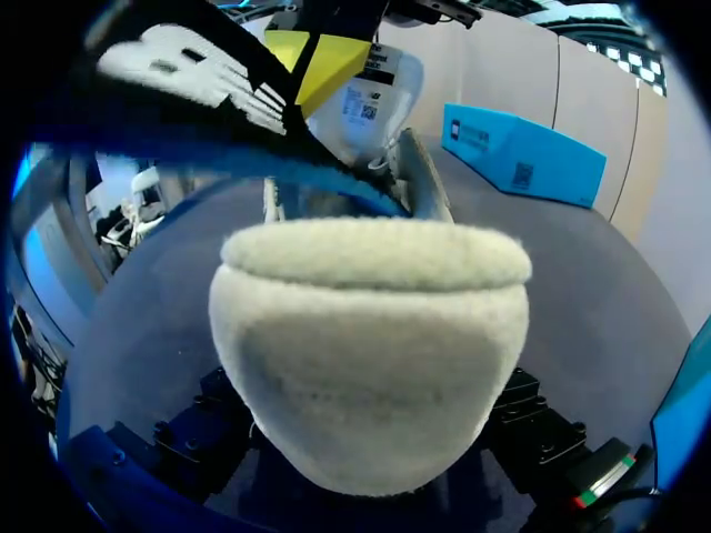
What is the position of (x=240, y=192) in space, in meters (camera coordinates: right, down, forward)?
(-0.235, -0.144, 0.355)

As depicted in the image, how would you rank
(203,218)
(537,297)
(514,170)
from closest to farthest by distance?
(537,297) → (203,218) → (514,170)

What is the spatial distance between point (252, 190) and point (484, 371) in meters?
0.423

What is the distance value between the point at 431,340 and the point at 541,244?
280 millimetres

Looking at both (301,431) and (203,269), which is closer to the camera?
(301,431)

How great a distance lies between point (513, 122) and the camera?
0.877ft

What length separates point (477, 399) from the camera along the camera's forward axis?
0.150 ft

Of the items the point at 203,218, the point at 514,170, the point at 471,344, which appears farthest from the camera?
the point at 514,170

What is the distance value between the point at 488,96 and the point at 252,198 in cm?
183.6

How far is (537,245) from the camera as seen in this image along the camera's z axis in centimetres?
23.0

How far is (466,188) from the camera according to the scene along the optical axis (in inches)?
13.79

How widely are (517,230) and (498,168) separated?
0.548 feet

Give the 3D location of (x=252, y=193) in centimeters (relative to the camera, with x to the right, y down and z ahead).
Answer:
(-20.0, -13.4, 34.3)

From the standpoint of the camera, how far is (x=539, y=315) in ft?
0.512

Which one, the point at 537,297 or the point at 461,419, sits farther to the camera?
the point at 537,297

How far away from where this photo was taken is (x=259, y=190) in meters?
0.352

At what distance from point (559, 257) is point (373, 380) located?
0.947 ft

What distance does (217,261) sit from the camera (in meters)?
0.210

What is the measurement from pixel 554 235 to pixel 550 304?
152 mm

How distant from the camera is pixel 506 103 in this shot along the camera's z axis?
1.200 m

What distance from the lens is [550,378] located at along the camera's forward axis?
0.377ft

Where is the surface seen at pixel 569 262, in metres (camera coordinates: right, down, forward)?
(0.240, -0.013, 0.208)

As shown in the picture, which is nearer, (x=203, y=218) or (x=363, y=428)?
(x=363, y=428)
